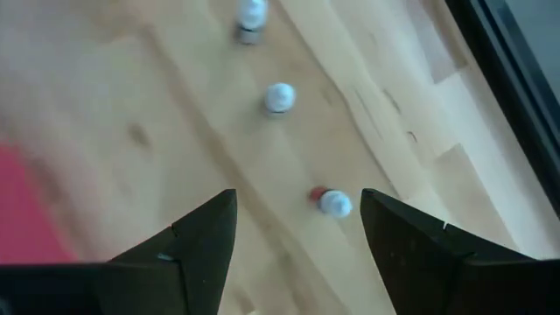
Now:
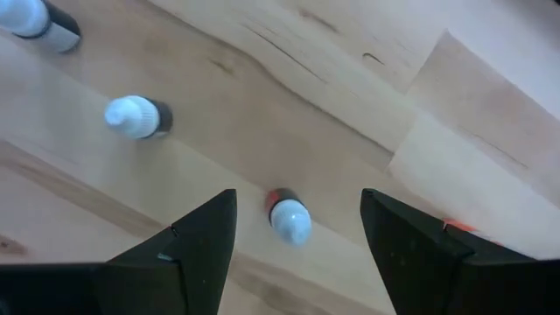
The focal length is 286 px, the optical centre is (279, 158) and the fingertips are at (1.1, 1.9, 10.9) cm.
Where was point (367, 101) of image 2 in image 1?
[399, 160]
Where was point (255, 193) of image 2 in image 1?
[307, 183]
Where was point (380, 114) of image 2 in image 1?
[403, 171]
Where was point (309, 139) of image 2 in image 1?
[355, 165]
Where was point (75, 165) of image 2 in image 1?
[212, 109]
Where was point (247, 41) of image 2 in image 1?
[347, 91]
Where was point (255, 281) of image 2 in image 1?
[278, 243]
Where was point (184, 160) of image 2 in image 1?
[277, 140]
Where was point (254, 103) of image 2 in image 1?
[335, 129]
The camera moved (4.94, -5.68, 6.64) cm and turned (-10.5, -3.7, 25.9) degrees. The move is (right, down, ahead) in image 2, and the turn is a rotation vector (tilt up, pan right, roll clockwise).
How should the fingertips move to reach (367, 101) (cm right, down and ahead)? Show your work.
Same point in image 1: (399, 160)
Lens distortion: small
Without the rotation = (399, 160) rotated by (10.5, 3.7, -25.9) degrees = (401, 47)
Parallax in y = 47 - 101 = -54 px
Pixels from centre = 47 - 158 = -111 px
Depth = (focal length * move down - pixels from centre * move ahead) / parallax = (286 * (-5.68) - (-111) * 6.64) / (-54) = (-1624.48 - (-737.04)) / (-54) = -887.44 / (-54) = 16.4 cm
Right of the camera = (x - centre x) * depth / focal length = (367 - 279) * 16.4 / 286 = 5.0 cm
Down from the camera = (y - centre y) * depth / focal length = (101 - 158) * 16.4 / 286 = -3.3 cm
From the fingertips = (right, down, depth) - fingertips = (5.0, -3.3, 16.4) - (1.1, 1.9, 10.9) = (3.9, -5.2, 5.5) cm
Between the fingers? no
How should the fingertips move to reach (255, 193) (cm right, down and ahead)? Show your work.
Same point in image 1: (307, 183)
Lens distortion: small
Without the rotation = (307, 183) rotated by (10.5, 3.7, -25.9) degrees = (322, 113)
Parallax in y = 113 - 193 = -80 px
Pixels from centre = 113 - 158 = -45 px
Depth = (focal length * move down - pixels from centre * move ahead) / parallax = (286 * (-5.68) - (-45) * 6.64) / (-80) = (-1624.48 - (-298.8)) / (-80) = -1325.68 / (-80) = 16.6 cm
Right of the camera = (x - centre x) * depth / focal length = (255 - 279) * 16.6 / 286 = -1.4 cm
Down from the camera = (y - centre y) * depth / focal length = (193 - 158) * 16.6 / 286 = 2.0 cm
From the fingertips = (right, down, depth) - fingertips = (-1.4, 2.0, 16.6) - (1.1, 1.9, 10.9) = (-2.5, 0.1, 5.7) cm
Between the fingers? no
